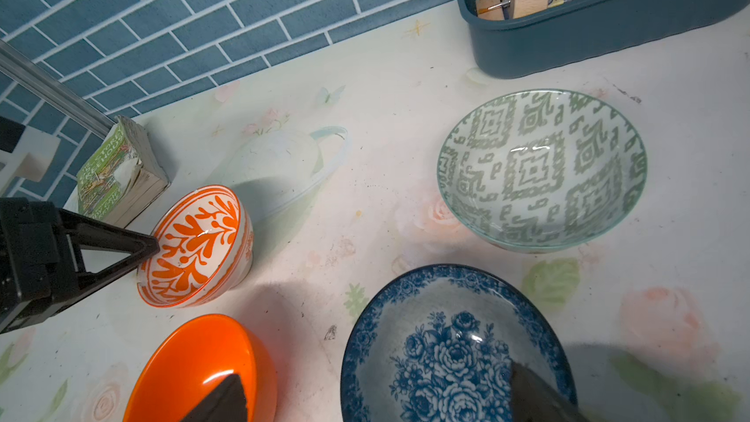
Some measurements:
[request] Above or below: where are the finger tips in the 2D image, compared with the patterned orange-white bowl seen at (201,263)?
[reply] below
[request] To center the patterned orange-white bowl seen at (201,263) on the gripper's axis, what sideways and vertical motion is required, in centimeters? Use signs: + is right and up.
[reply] (-17.2, -8.7)
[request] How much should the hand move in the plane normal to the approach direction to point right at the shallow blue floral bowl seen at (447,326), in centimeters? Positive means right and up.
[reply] (+5.1, -6.8)
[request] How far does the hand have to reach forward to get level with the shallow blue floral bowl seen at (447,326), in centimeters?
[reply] 8.8
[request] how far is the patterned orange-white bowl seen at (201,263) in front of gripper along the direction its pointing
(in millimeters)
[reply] 180
